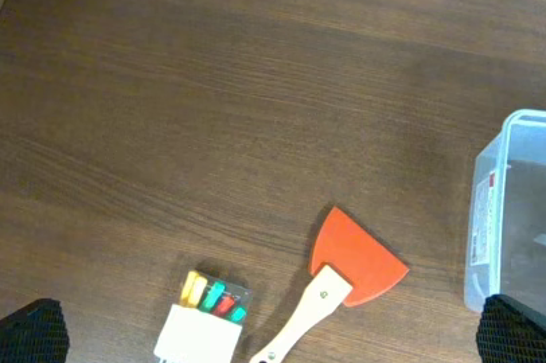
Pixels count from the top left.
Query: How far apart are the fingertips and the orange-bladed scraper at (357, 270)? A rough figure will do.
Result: 14 in
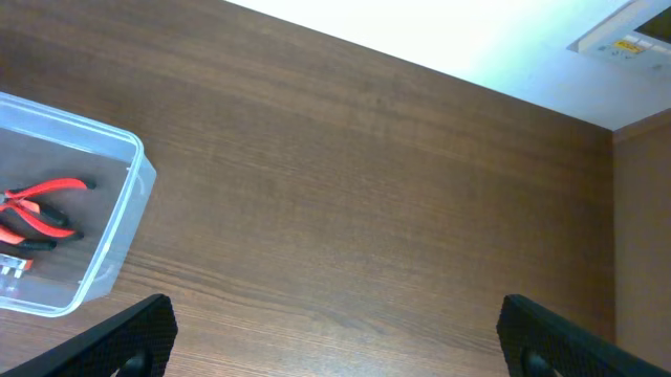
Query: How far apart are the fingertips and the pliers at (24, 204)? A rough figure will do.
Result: 18 in
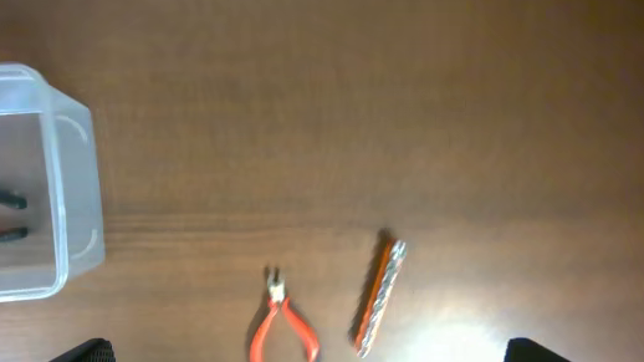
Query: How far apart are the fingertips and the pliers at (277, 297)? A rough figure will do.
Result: 13 in
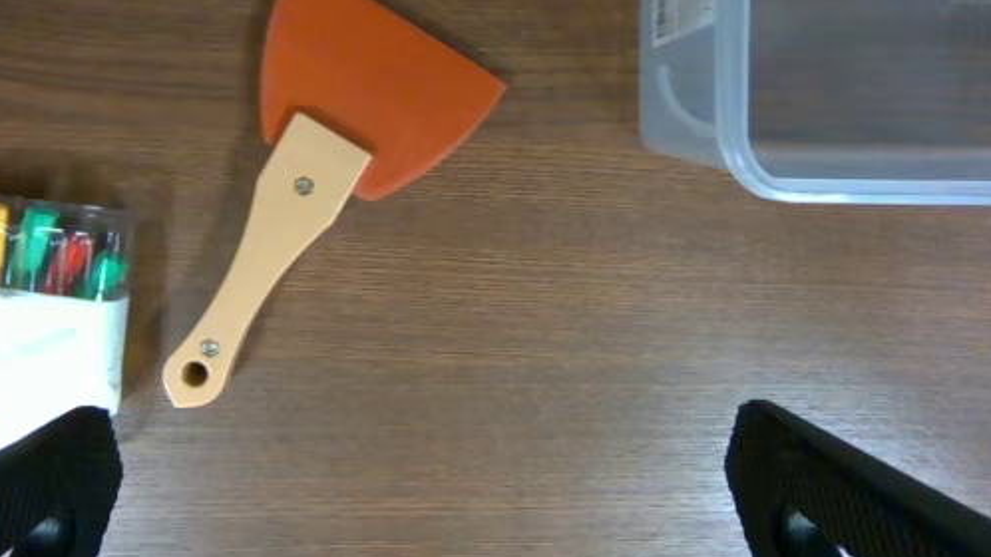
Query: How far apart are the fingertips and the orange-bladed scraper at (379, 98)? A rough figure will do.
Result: 7 in
